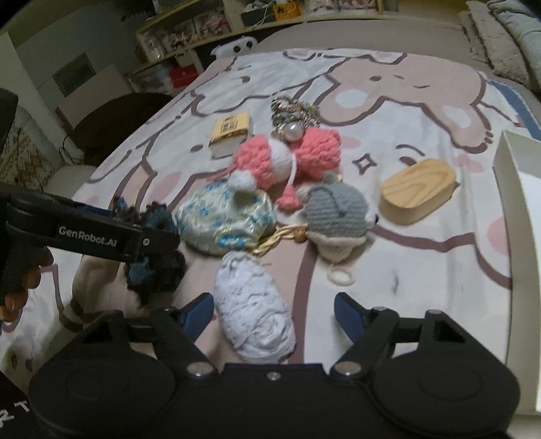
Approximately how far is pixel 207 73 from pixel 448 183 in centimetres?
63.4

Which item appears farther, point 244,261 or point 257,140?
point 257,140

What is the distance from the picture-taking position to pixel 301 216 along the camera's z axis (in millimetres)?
231

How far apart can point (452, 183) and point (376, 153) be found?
0.317 ft

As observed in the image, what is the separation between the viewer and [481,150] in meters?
0.223

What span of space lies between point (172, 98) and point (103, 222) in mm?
1212

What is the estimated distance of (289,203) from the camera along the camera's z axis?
22.5 cm

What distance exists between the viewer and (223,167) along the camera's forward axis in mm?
300

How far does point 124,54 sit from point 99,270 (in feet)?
7.276

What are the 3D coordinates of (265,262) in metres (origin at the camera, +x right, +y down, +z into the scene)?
(-0.009, 0.024, 0.211)

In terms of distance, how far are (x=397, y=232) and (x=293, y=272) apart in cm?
9.7

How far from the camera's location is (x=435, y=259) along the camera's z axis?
0.573 ft

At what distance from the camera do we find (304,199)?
0.231 m

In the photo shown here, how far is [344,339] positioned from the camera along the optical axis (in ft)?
0.525

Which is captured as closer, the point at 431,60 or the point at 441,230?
the point at 441,230

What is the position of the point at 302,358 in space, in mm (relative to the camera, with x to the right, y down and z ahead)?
(18, 86, 158)

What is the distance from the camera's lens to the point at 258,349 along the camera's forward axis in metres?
0.145

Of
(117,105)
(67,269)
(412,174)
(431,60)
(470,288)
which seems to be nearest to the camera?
(470,288)

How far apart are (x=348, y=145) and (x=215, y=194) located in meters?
0.165

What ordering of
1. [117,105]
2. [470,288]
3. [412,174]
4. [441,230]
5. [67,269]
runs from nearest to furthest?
[470,288]
[441,230]
[412,174]
[67,269]
[117,105]

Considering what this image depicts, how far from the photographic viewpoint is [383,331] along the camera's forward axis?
0.074m

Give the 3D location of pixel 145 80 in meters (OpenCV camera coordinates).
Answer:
(-0.944, -1.116, 1.391)
